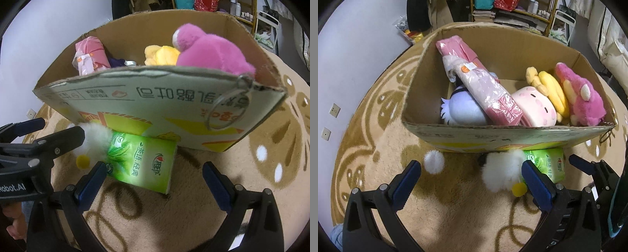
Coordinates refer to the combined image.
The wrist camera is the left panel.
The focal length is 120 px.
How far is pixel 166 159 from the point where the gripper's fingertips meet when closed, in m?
0.024

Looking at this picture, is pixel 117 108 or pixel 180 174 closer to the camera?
pixel 117 108

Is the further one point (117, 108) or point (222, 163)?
point (222, 163)

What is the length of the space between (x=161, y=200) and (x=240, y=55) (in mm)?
152

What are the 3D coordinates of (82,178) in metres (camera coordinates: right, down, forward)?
(-0.056, 0.038, 0.075)

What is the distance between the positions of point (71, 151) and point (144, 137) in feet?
0.456

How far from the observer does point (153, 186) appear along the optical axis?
101mm

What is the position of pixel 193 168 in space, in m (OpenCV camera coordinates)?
(0.045, 0.046, 0.126)

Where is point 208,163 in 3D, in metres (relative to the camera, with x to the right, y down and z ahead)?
(0.049, 0.032, 0.097)

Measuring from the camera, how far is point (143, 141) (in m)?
0.122

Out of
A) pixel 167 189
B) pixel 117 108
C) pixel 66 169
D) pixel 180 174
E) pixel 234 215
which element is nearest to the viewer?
pixel 234 215

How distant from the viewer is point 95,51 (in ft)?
0.461

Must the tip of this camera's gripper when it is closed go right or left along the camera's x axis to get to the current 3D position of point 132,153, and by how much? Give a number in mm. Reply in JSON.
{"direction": "left", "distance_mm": 23}

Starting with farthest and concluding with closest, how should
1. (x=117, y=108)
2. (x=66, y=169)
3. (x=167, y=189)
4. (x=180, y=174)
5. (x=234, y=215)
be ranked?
1. (x=66, y=169)
2. (x=180, y=174)
3. (x=167, y=189)
4. (x=117, y=108)
5. (x=234, y=215)

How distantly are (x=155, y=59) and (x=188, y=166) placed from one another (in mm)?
130

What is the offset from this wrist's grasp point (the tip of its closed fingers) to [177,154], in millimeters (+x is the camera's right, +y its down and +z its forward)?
(26, -7, 8)

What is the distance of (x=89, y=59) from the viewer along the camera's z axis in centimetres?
12.7

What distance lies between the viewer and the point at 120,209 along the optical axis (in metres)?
0.120

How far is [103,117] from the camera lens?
10.3 cm

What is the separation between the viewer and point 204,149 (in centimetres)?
12.8

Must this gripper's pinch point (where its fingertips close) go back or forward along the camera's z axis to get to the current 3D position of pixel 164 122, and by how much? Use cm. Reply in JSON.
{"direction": "back", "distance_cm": 4.4}

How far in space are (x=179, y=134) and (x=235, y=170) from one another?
0.089 m

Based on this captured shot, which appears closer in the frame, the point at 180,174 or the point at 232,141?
the point at 232,141

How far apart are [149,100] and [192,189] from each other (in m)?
0.109

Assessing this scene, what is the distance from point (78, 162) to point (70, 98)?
0.065 metres

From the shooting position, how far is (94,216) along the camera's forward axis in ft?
0.385

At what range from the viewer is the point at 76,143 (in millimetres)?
91
